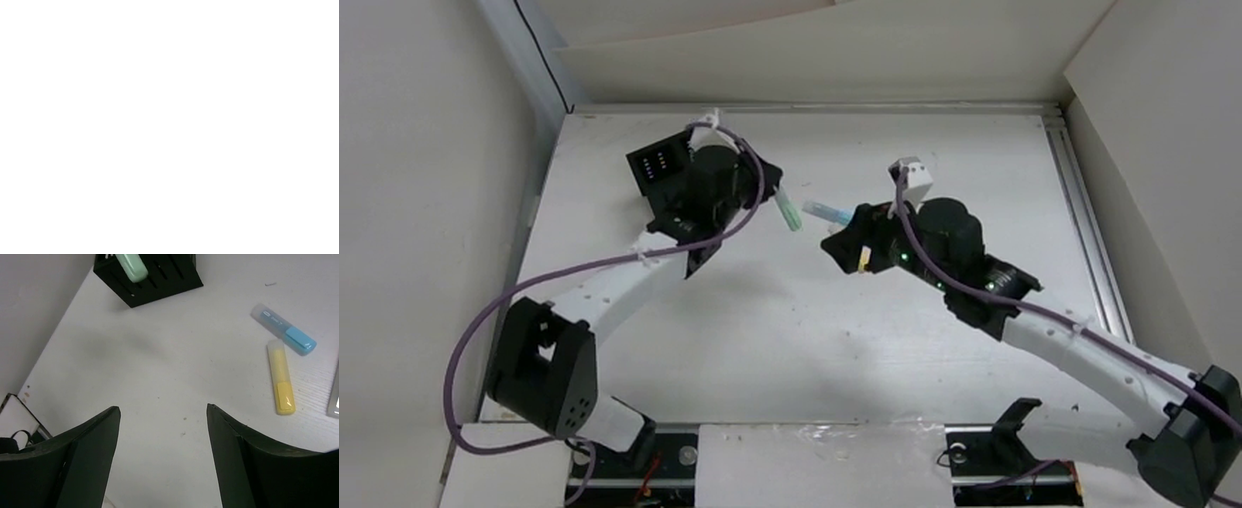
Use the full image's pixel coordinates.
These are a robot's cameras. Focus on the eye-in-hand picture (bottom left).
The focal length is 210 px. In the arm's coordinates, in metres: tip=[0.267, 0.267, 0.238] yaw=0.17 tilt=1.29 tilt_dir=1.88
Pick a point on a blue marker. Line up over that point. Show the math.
Blue marker: at (286, 329)
Going straight down, the gripper lands at: (228, 440)
Offset right in the picture: about 0.112 m
Offset up in the picture: about 0.157 m
Picture right, in the arm's axes = (cos(yaw), sin(yaw)) = (cos(0.17), sin(0.17)) = (0.986, 0.169)
Picture up, in the arm's axes = (-sin(yaw), cos(yaw)) = (-0.169, 0.986)
Move = offset right * picture right + offset up * picture up = 0.112 * (0.986, 0.169) + 0.157 * (-0.169, 0.986) = (0.084, 0.174) m
New position = tip + move = (0.267, 0.267) + (0.084, 0.174) = (0.351, 0.441) m
Distance to move = sqrt(0.084^2 + 0.174^2) = 0.193 m
Lined up before the move (within 0.02 m)? 0.193 >= 0.02, so no
